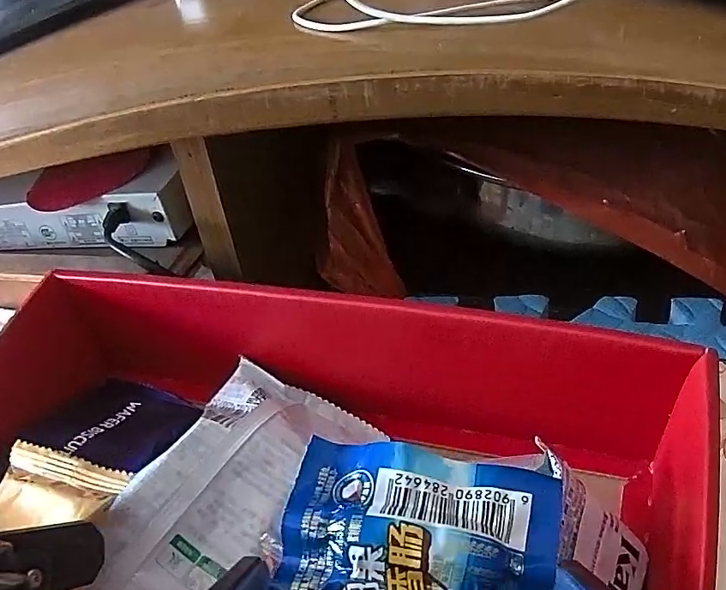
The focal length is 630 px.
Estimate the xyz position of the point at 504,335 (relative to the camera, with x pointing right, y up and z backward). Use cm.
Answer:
(4.7, -1.3, -21.1)

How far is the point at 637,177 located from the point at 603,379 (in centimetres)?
14.6

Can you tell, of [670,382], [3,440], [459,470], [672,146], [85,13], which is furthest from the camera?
[85,13]

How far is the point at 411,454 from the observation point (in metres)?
0.145

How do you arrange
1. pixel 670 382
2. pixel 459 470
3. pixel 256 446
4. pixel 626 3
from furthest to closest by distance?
pixel 626 3 > pixel 256 446 > pixel 670 382 > pixel 459 470

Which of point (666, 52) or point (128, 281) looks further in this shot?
point (128, 281)

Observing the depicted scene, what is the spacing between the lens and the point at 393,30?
26.0 cm

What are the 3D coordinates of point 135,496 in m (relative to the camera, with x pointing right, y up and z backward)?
(-0.077, -0.064, -0.195)

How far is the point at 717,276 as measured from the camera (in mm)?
292

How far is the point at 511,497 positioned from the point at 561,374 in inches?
3.34

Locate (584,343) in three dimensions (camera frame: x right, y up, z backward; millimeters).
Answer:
(72, -14, -201)

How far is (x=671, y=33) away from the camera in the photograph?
0.240 m

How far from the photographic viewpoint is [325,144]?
340 millimetres

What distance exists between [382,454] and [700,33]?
234 millimetres

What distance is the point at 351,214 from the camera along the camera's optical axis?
1.100ft

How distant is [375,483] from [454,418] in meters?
0.108

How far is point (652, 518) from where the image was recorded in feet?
0.667

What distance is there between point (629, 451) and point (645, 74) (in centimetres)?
14.3

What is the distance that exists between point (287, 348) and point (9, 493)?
120 mm

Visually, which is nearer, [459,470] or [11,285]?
[459,470]

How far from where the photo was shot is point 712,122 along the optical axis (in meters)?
0.206

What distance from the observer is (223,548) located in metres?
0.193

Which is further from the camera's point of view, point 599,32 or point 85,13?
point 85,13
